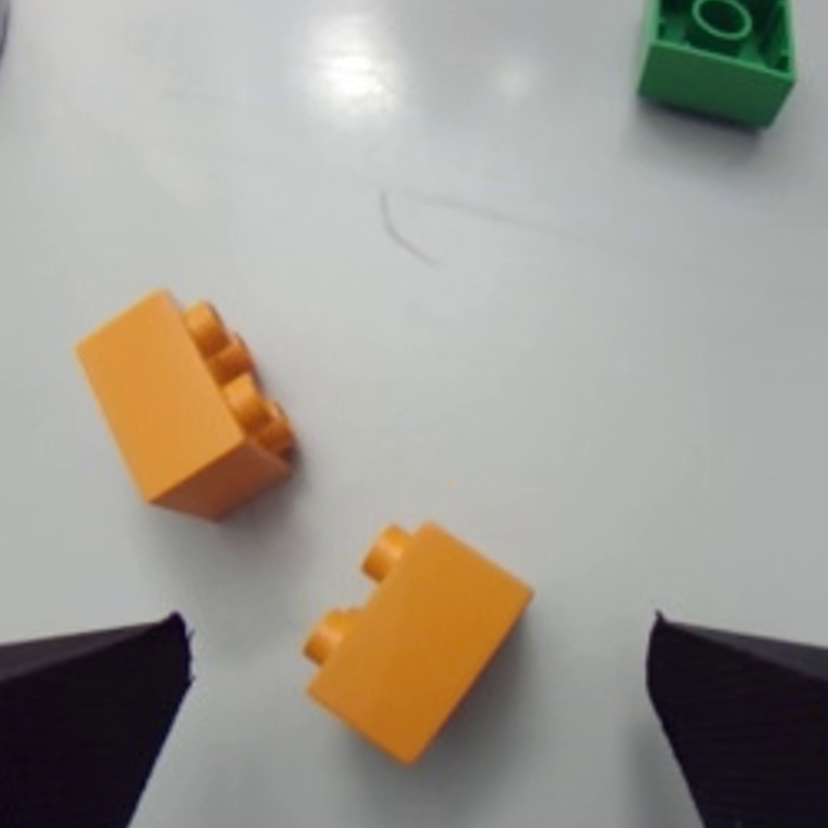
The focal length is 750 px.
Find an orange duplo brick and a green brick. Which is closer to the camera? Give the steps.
Orange duplo brick: pixel (399, 650), depth ≈ 9.8 cm
Green brick: pixel (717, 41), depth ≈ 13.3 cm
Comparison: 9.8 < 13.3
Answer: orange duplo brick
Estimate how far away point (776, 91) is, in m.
0.131
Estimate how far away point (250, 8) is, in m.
0.167
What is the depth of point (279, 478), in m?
0.139
